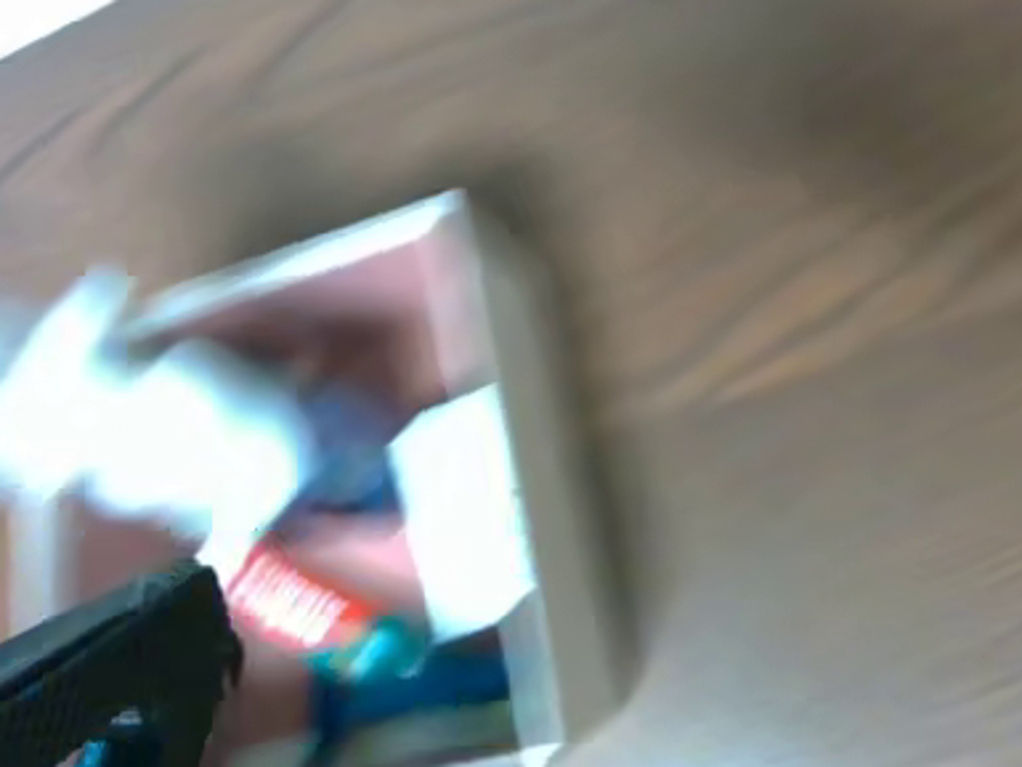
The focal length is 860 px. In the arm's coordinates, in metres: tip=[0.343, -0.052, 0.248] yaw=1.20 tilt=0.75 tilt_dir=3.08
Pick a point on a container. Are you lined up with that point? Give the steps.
Container: pixel (537, 463)
Spot straight below the gripper: (816, 593)
Offset right in the picture ≈ -0.093 m
Offset up in the picture ≈ 0.046 m
Picture right, in the arm's axes = (cos(yaw), sin(yaw)) = (cos(1.20), sin(1.20)) = (0.362, 0.932)
Picture up, in the arm's axes = (-sin(yaw), cos(yaw)) = (-0.932, 0.362)
Move = offset right × picture right + offset up × picture up = -0.093 × (0.362, 0.932) + 0.046 × (-0.932, 0.362) = (-0.077, -0.070) m
New position = tip + move = (0.343, -0.052) + (-0.077, -0.070) = (0.266, -0.122) m
Length of the move = √((-0.077)² + (-0.070)²) = 0.104 m
Lined up (within 0.02 m)? 0.104 ≥ 0.02, so no
